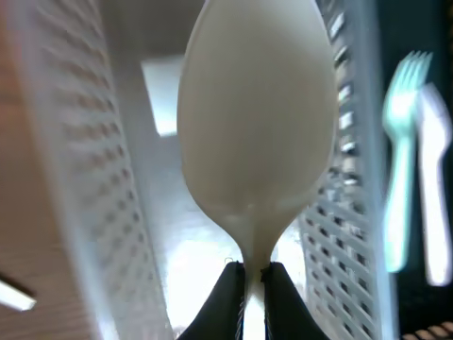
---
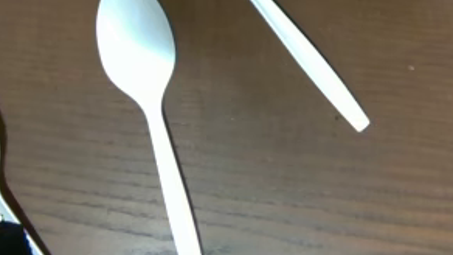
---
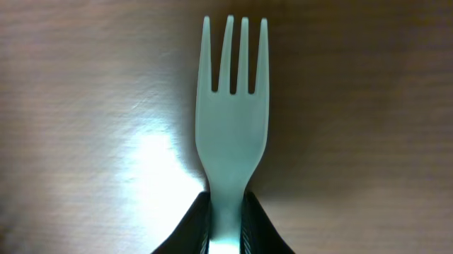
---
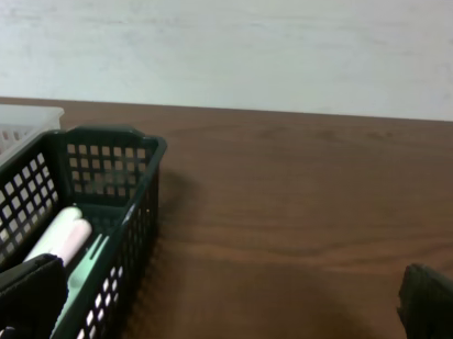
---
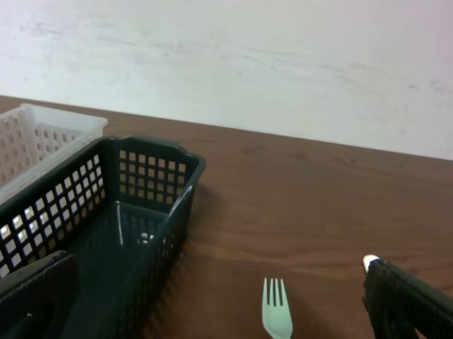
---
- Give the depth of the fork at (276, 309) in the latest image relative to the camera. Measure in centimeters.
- That's 27.8 cm.
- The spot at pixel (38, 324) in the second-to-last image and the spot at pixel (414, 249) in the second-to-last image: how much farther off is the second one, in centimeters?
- Around 25.3 cm deeper.
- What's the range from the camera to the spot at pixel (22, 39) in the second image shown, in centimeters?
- Close to 25.4 cm.
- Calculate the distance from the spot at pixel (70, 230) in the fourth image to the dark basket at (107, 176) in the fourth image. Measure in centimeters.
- Best guess: 6.4 cm.
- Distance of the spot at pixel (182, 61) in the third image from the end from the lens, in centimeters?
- 8.5 cm from the camera.
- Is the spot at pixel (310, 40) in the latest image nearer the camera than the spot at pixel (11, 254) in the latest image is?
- No.
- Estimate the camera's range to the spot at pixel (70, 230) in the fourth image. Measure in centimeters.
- Estimated at 34.5 cm.
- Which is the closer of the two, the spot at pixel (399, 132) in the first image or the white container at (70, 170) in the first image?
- The white container at (70, 170) in the first image is in front.
